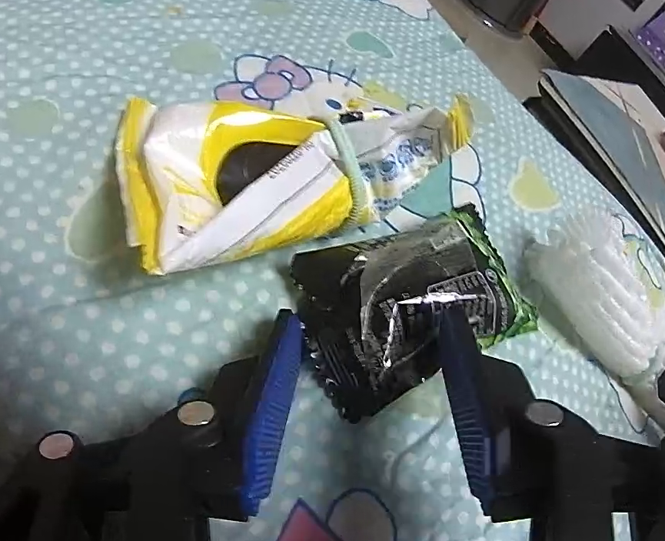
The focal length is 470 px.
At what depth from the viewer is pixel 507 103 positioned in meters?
0.257

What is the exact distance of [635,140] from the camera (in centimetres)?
79.4

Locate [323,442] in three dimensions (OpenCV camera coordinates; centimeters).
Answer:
(-0.3, 4.3, 11.3)

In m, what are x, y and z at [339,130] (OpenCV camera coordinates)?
(0.002, -0.039, 0.129)

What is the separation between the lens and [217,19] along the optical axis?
0.183 meters

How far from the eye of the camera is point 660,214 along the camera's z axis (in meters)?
0.665

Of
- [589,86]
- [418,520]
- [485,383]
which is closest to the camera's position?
[485,383]

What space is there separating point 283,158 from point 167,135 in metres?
0.031

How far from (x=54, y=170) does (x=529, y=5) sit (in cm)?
240.6

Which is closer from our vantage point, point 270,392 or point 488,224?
point 270,392

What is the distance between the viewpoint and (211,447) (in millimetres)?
73

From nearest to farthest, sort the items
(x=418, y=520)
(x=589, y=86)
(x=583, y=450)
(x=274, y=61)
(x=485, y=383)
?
(x=583, y=450) < (x=485, y=383) < (x=418, y=520) < (x=274, y=61) < (x=589, y=86)

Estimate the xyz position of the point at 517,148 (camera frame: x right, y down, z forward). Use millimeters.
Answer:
(99, -63, 233)

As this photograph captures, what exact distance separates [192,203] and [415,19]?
0.230 m

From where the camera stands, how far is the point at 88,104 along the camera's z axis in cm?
13.2

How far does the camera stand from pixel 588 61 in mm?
1606

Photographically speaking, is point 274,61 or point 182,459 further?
point 274,61

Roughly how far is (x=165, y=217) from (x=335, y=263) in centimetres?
4.7

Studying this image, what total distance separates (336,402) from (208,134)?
0.077 metres

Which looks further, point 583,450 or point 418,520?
point 418,520

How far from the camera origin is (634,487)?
0.063 m

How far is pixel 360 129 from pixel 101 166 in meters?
0.077

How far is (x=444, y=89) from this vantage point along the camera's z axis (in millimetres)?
233
